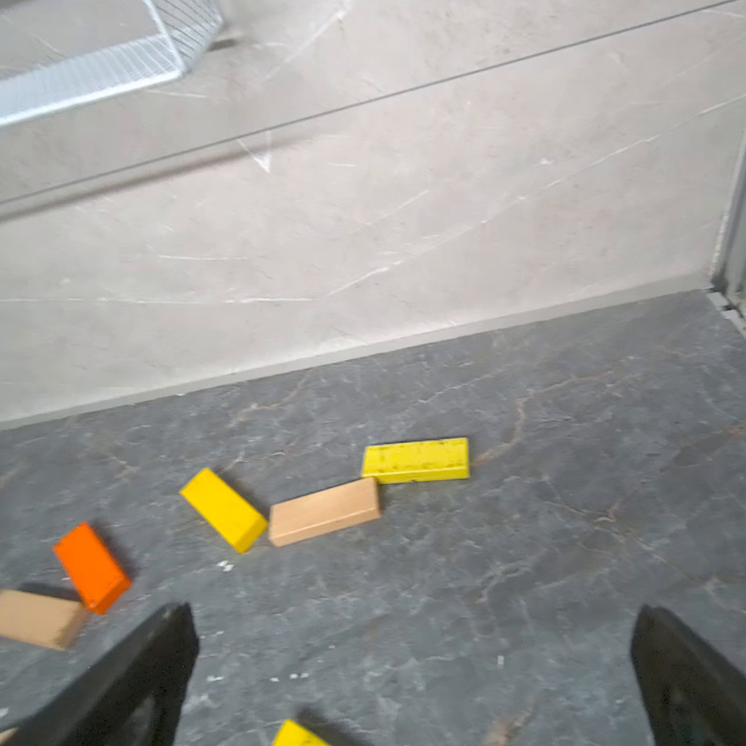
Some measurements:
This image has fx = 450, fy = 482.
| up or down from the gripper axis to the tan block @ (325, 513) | down |
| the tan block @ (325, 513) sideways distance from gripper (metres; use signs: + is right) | -0.08 |
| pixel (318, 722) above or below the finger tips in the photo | below |
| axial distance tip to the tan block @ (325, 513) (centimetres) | 21 |
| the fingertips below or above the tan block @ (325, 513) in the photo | below |
